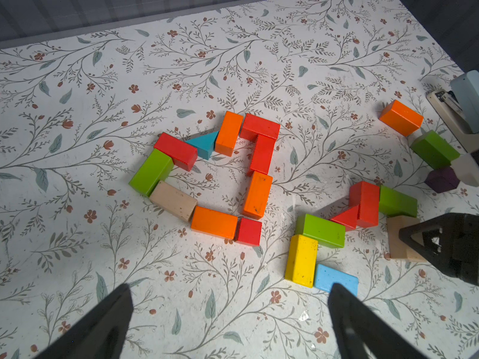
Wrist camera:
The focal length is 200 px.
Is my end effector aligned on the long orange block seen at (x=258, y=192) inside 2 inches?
No.
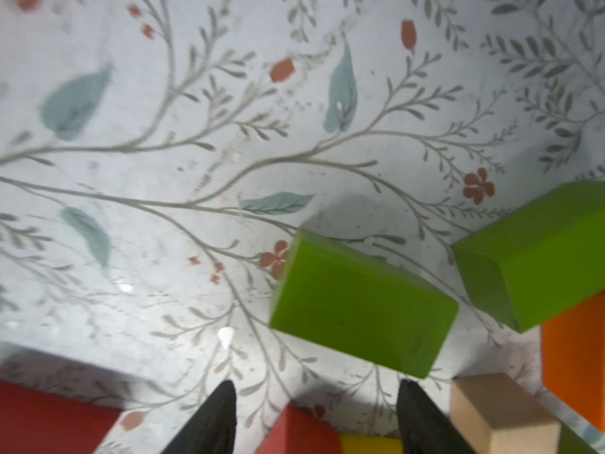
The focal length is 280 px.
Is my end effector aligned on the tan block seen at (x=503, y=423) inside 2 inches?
No.
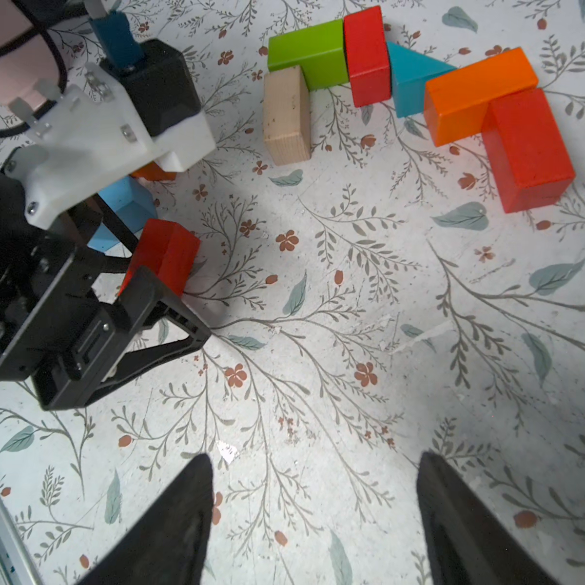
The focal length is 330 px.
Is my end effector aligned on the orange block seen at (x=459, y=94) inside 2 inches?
No.
